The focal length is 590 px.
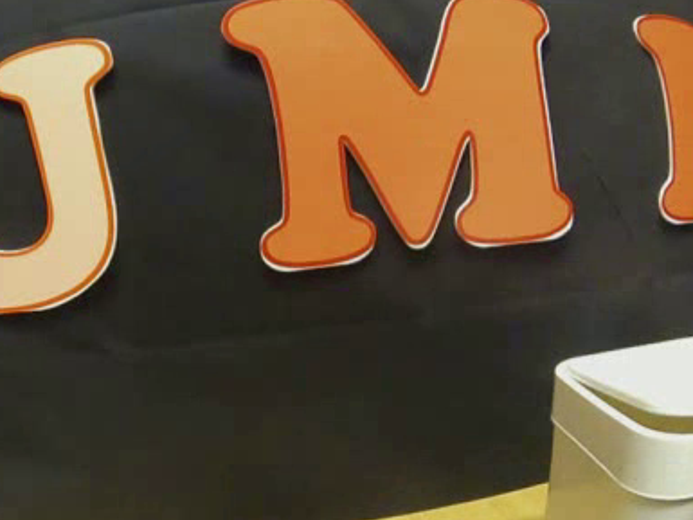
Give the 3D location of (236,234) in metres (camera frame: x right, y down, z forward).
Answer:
(-0.101, -0.026, 0.529)

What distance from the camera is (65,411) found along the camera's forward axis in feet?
1.711

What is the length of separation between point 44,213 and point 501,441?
0.566 m

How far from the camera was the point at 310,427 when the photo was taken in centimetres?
56.6

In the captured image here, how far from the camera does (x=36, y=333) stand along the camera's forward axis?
50.9cm

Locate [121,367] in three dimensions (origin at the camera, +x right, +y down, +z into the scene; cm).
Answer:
(-21.8, 12.2, 52.7)

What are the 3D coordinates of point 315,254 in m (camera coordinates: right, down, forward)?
(-0.028, -0.005, 0.536)

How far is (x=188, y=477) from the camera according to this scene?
0.550 metres

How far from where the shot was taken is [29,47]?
1.537 ft

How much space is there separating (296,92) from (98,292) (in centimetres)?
28.7

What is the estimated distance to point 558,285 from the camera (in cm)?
59.1

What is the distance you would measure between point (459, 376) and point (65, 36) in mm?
545

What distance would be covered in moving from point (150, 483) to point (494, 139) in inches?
20.83

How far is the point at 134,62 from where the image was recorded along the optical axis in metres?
0.487

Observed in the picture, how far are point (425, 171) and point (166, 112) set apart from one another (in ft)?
0.810

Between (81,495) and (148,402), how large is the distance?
0.516 feet

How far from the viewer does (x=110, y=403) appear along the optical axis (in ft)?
1.732

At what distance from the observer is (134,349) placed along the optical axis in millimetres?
527
